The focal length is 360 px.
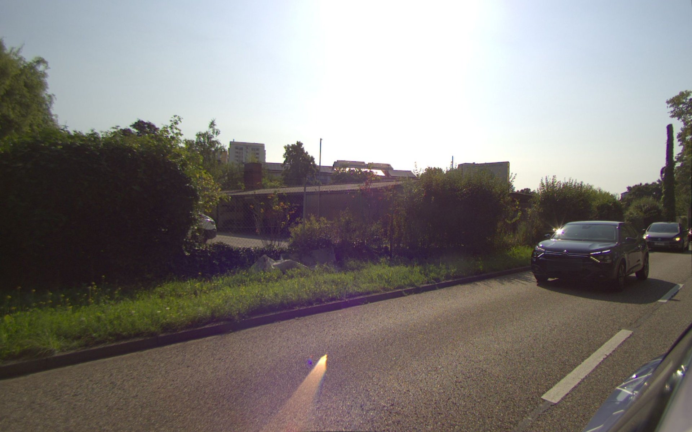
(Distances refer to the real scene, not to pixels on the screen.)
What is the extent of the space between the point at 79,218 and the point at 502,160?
2317 centimetres

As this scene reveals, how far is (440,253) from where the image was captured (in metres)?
12.2

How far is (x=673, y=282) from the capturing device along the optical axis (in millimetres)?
8813

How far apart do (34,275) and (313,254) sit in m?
5.30

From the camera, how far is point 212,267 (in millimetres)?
7362

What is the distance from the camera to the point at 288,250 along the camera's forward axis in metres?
8.63

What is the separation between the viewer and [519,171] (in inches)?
545

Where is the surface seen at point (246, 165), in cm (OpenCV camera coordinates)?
(-966, -452, 3642)

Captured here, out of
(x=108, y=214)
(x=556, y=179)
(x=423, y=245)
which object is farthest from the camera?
(x=556, y=179)

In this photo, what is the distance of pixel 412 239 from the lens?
1128cm

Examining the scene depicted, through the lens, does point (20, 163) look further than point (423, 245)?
No

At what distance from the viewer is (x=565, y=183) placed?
1664 centimetres

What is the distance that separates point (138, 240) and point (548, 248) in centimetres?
888

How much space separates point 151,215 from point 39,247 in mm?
1697

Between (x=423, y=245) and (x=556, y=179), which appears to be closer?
(x=423, y=245)

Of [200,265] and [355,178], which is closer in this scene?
[200,265]

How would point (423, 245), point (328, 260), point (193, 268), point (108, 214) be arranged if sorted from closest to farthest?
point (108, 214) < point (193, 268) < point (328, 260) < point (423, 245)

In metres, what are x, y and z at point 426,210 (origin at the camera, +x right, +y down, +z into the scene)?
(2.77, -0.04, 11.58)

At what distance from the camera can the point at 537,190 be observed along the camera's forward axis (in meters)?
17.1

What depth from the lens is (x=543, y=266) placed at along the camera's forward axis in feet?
27.7

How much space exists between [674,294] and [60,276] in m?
11.7

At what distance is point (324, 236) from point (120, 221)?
4586 mm

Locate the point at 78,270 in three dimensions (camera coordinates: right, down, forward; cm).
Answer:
(-442, 94, 602)
